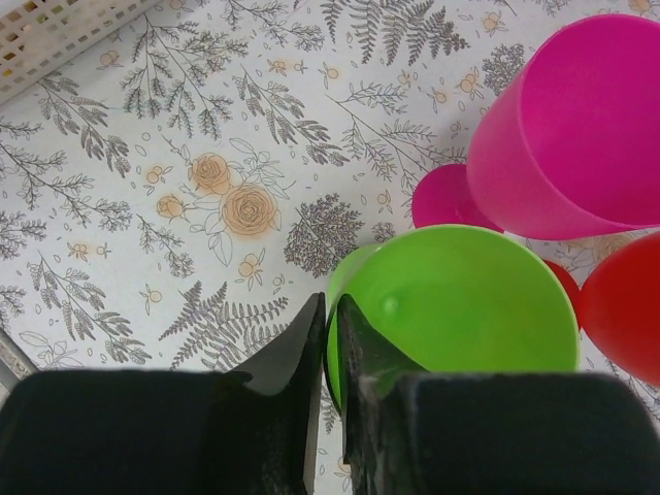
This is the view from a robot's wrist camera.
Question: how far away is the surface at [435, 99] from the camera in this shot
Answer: The surface at [435, 99] lies at roughly 32.1 cm from the camera.

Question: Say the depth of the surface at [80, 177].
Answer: The picture puts the surface at [80, 177] at a depth of 29.4 cm.

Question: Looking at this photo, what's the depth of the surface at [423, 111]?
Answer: The surface at [423, 111] has a depth from the camera of 31.9 cm.

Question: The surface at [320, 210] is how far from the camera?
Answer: The distance between the lens and the surface at [320, 210] is 30.3 cm.

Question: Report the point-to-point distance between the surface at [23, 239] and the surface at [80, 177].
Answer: Between the surface at [23, 239] and the surface at [80, 177], the distance is 5.9 cm.

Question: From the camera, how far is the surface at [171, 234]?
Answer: From the viewpoint of this photo, the surface at [171, 234] is 29.4 cm away.

